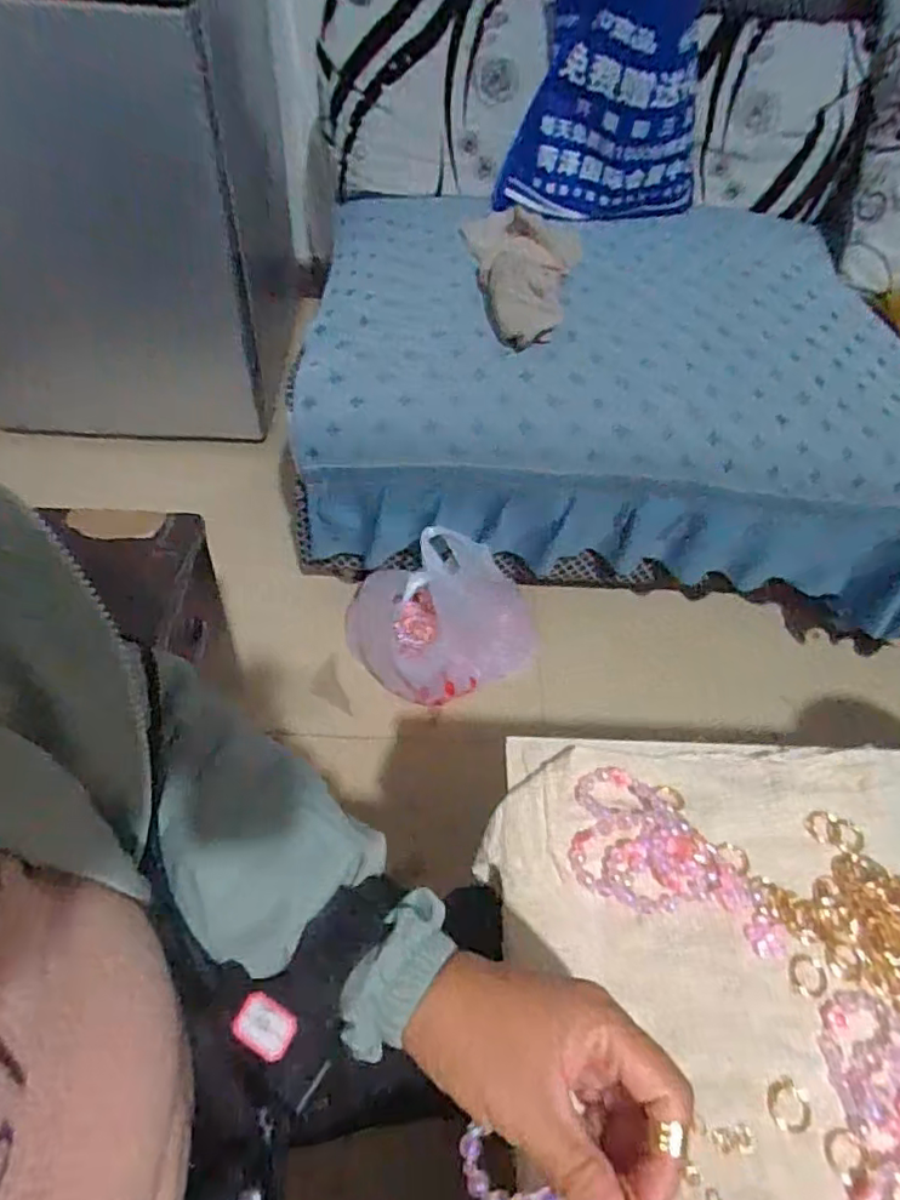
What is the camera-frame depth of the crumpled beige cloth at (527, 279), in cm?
96.0
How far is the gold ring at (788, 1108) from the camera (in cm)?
38.2
